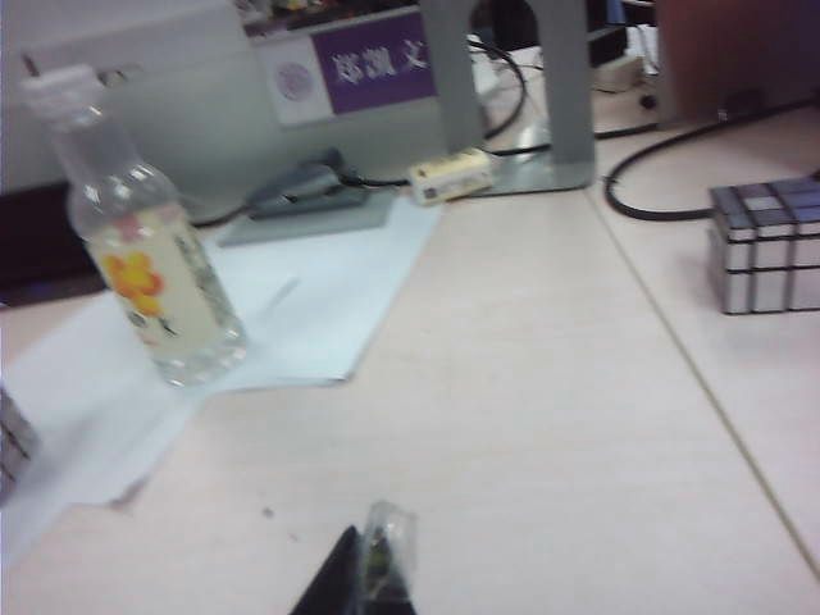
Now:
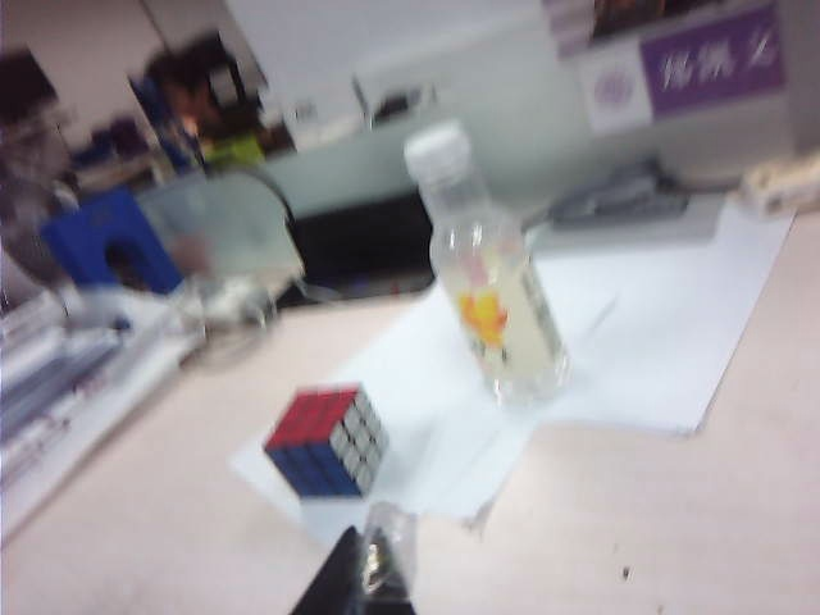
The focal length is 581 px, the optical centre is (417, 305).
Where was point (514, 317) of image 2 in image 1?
[171, 282]
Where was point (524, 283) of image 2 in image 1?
[179, 243]
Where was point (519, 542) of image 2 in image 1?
[168, 511]
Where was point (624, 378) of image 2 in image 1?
[294, 344]
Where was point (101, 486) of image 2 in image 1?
out of view
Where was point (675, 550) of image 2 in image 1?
[315, 483]
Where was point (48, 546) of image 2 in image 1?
out of view
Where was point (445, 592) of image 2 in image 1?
[79, 578]
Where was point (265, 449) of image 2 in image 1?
out of view
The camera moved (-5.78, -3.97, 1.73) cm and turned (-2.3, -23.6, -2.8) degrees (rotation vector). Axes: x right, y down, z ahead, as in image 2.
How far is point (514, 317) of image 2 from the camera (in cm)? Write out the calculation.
Match in image 1: (171, 282)
Lens distortion: small
With the camera's turn undone = (171, 282) rotated by (2.3, 23.6, 2.8) degrees = (425, 256)
Disparity in x = 425 − 514 = -89 px
Pixels from centre = 425 − 417 = 8 px
Depth = (focal length × move right − pixels from centre × move ahead) ÷ disparity = (581 × (-5.78) − 8 × 1.73) ÷ (-89) = (-3358.18 − 13.84) ÷ (-89) = -3372.02 ÷ (-89) = 37.9 cm
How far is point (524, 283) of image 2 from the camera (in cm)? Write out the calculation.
Match in image 1: (179, 243)
Lens distortion: small
With the camera's turn undone = (179, 243) rotated by (2.3, 23.6, 2.8) degrees = (433, 219)
Disparity in x = 433 − 524 = -91 px
Pixels from centre = 433 − 417 = 16 px
Depth = (focal length × move right − pixels from centre × move ahead) ÷ disparity = (581 × (-5.78) − 16 × 1.73) ÷ (-91) = (-3358.18 − 27.68) ÷ (-91) = -3385.86 ÷ (-91) = 37.2 cm
